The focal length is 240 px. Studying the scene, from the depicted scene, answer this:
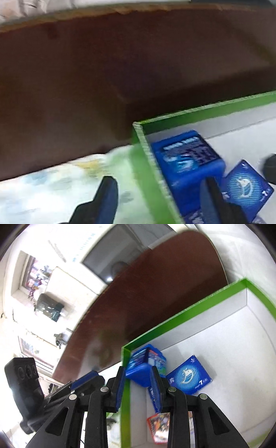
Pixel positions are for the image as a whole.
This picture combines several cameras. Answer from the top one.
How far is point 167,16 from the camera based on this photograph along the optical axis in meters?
0.152

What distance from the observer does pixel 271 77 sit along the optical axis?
282 millimetres

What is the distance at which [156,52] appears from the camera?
17.4 cm

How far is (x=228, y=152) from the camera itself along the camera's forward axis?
28.1 cm

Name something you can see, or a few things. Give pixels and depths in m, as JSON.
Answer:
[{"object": "dark brown tabletop", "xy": [42, 85], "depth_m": 0.152}, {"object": "blue plastic box", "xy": [187, 162], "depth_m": 0.194}]

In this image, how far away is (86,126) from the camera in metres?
0.201

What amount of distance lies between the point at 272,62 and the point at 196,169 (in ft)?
0.551

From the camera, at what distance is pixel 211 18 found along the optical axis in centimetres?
16.8

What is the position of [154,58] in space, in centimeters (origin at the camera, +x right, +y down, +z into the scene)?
(1.2, -4.0, 17.8)

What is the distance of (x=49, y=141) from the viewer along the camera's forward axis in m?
0.194

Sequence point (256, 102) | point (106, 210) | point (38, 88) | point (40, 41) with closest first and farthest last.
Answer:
point (106, 210), point (40, 41), point (38, 88), point (256, 102)

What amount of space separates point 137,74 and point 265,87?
0.668ft

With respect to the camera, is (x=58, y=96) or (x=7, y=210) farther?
(x=7, y=210)

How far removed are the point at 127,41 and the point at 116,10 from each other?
26 mm

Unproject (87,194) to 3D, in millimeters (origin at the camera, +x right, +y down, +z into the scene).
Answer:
(-51, 81, 229)

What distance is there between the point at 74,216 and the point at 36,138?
11.3cm

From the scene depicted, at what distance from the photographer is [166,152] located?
207 millimetres

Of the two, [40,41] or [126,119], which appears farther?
[126,119]
